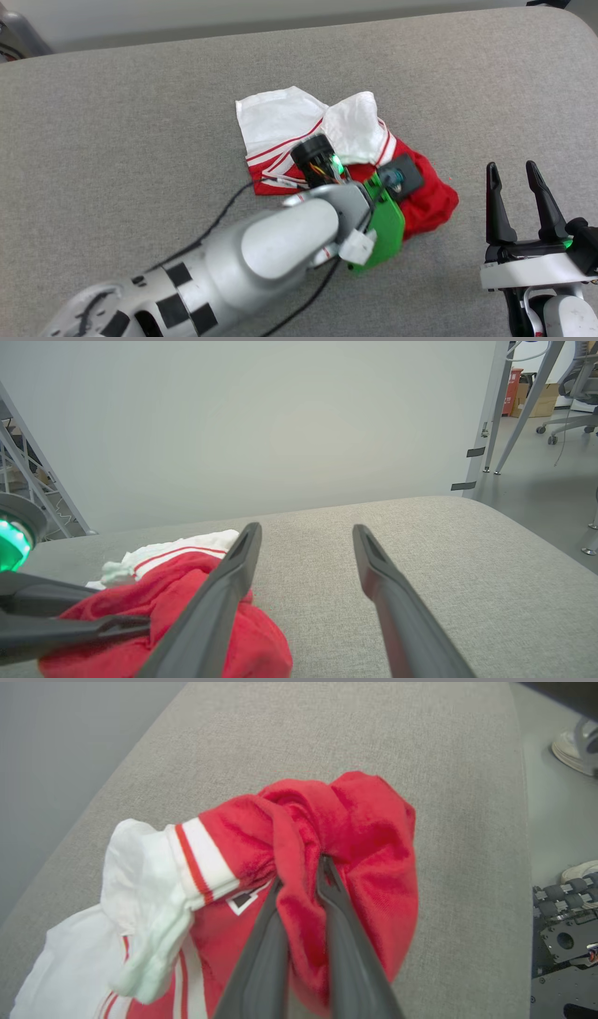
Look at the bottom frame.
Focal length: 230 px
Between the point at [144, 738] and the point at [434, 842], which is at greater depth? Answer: point at [144, 738]
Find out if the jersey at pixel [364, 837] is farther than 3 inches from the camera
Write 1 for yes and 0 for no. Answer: 1
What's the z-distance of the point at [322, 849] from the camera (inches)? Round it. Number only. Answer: 4
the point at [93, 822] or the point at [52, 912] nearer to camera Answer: point at [52, 912]
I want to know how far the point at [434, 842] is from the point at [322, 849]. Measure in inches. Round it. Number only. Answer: 6
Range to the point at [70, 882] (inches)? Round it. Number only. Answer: 9
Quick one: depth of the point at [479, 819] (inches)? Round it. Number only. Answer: 8
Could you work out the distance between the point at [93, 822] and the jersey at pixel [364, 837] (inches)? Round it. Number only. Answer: 12
